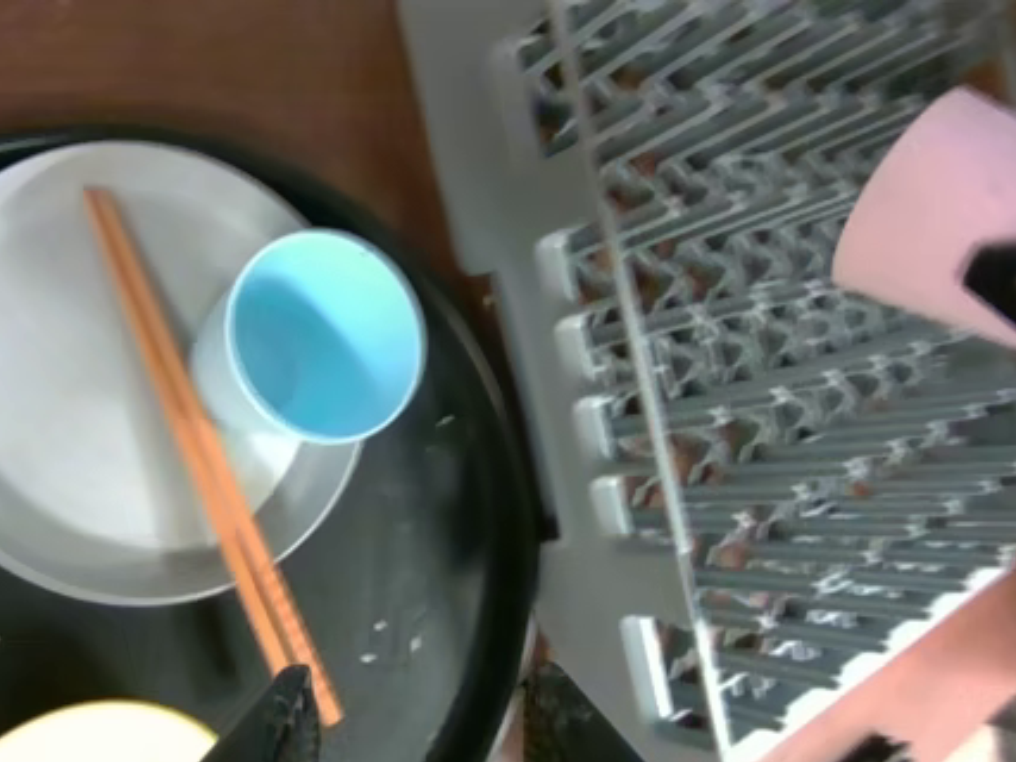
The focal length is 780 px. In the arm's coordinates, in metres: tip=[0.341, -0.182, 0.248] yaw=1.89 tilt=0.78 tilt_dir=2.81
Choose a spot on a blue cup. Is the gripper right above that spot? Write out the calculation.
Blue cup: at (312, 336)
Going straight down, the gripper lands at: (110, 586)
Gap right in the picture ≈ 0.074 m
Gap up in the picture ≈ 0.105 m
Picture right, in the arm's axes = (cos(yaw), sin(yaw)) = (cos(1.89), sin(1.89)) = (-0.314, 0.949)
Picture up, in the arm's axes = (-sin(yaw), cos(yaw)) = (-0.949, -0.314)
Move = gap right × picture right + gap up × picture up = 0.074 × (-0.314, 0.949) + 0.105 × (-0.949, -0.314) = (-0.123, 0.037) m
Goal = tip + move = (0.341, -0.182) + (-0.123, 0.037) = (0.218, -0.145) m
Length of the move = √((-0.123)² + 0.037²) = 0.128 m
Lined up (within 0.02 m)? 0.128 ≥ 0.02, so no
